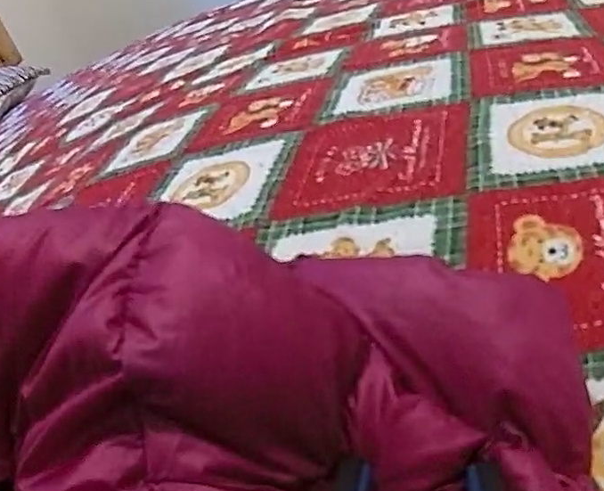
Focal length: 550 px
distance camera the spot at pixel (3, 101)
133 centimeters.
What distance separates the spot at pixel (249, 92) from the spot at pixel (305, 160)?
16 centimeters.
What's the camera depth reading for the spot at pixel (467, 486)?
10 centimeters.
Relative to the camera, is the spot at pixel (249, 92) nearer than the spot at pixel (305, 160)? Reply YES or NO.
NO.
